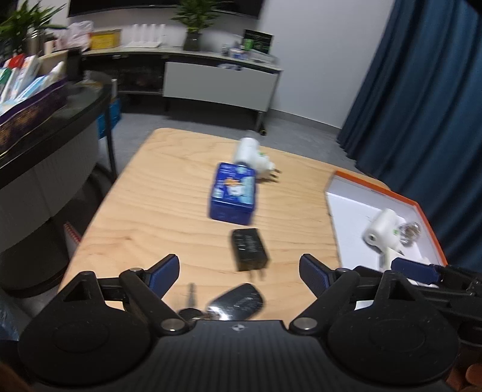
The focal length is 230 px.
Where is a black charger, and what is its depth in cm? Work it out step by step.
Location: (249, 249)
Endpoints: (245, 228), (254, 270)
Size in the image = √((254 − 245)² + (270 − 228)²) = 43 px
Physical size ≈ 4.8 cm
Distance = focal length × physical size / size in the image = 230 × 4.8 / 43 = 25.7 cm
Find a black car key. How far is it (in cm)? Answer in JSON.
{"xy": [238, 303], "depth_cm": 19.5}
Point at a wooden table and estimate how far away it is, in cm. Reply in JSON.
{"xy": [169, 211], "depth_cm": 27.9}
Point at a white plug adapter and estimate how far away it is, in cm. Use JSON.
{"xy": [255, 157], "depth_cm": 33.3}
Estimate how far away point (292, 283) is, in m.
0.247
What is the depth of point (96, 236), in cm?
22.0
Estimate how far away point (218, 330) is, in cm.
5.7
